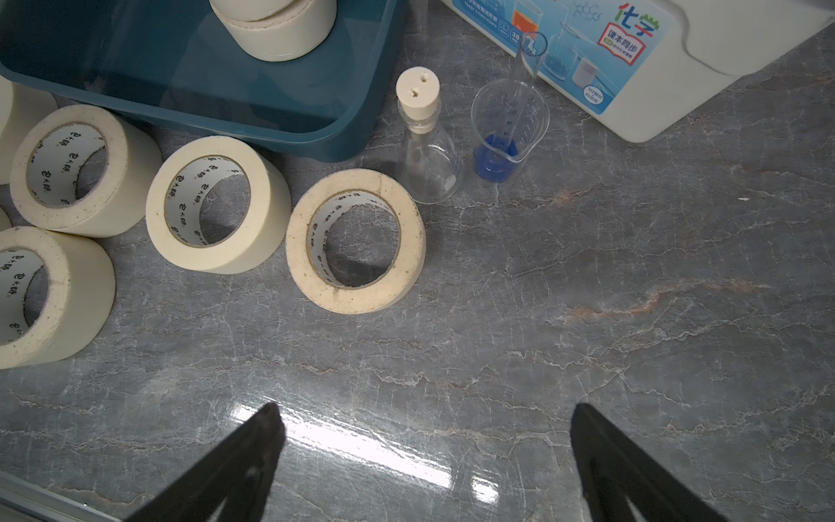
[INFO] fingertip-to-art tape roll at (352, 187) distance: 20 centimetres
